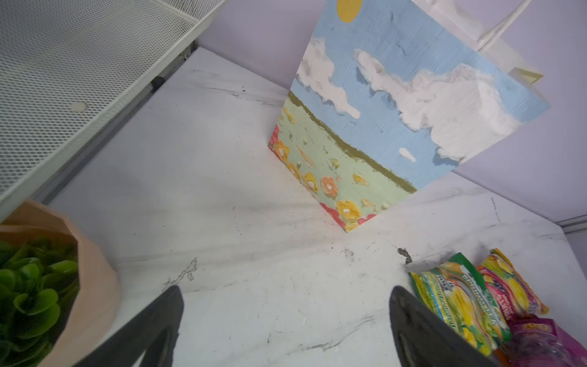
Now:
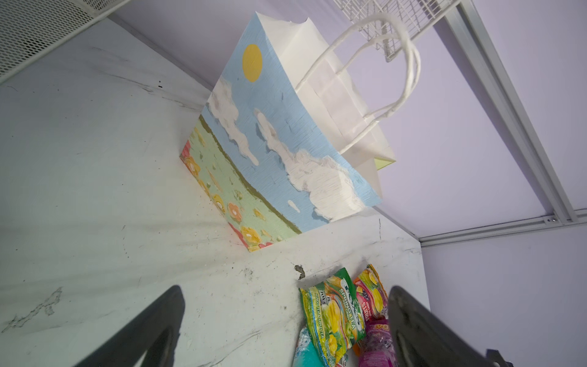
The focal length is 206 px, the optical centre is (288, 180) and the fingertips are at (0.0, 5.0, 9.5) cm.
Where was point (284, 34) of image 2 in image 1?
out of view
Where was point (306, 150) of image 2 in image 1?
[428, 69]
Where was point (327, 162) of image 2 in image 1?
[460, 73]
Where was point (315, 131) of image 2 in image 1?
[442, 37]
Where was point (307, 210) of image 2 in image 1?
[426, 155]
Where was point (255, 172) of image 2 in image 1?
[356, 127]
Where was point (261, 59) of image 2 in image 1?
out of view
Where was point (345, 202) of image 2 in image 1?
[487, 125]
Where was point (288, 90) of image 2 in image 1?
[400, 3]
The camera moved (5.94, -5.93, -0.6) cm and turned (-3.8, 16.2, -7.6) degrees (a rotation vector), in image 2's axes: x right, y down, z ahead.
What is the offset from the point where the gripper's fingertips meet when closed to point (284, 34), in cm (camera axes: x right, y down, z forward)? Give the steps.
Same point in image 1: out of view, so can't triangulate
Estimated depth ≈ 23.7 cm
Right of the camera ≈ -0.5 cm
Down from the camera ≈ -15.8 cm
From the fingertips = (right, down, depth) − fingertips = (-0.5, -15.8, 23.7) − (0.0, 5.0, 9.5) = (-0.5, -20.8, 14.2) cm
Is that point where the fingertips would close? no
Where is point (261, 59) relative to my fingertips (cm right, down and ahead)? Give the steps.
Same point in image 1: out of view, so can't triangulate
Estimated depth ≈ 19.1 cm
Right of the camera ≈ -2.5 cm
Down from the camera ≈ -10.5 cm
From the fingertips = (right, down, depth) − fingertips = (-2.5, -10.5, 19.1) − (0.0, 5.0, 9.5) = (-2.5, -15.5, 9.6) cm
Is that point where the fingertips would close? no
